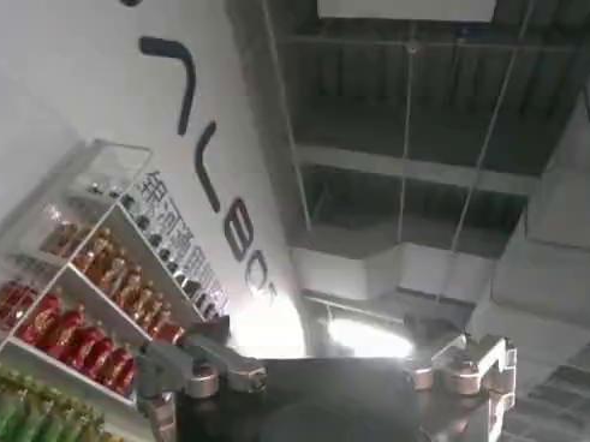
Pixel (347, 71) sits 3.60 m from the camera.
The additional distance from the camera to pixel (319, 106), beyond pixel (167, 211), is 1.45 m.
Of pixel (34, 167) and pixel (453, 107), the one in front from the camera's view is pixel (34, 167).
In terms of distance to the camera, between pixel (34, 333) and pixel (101, 64) the larger belongs to pixel (101, 64).
The vector from pixel (347, 71) to pixel (319, 106) has a length of 0.47 m.
The 3D distance between pixel (34, 333) and pixel (34, 167) comes to 0.67 m.
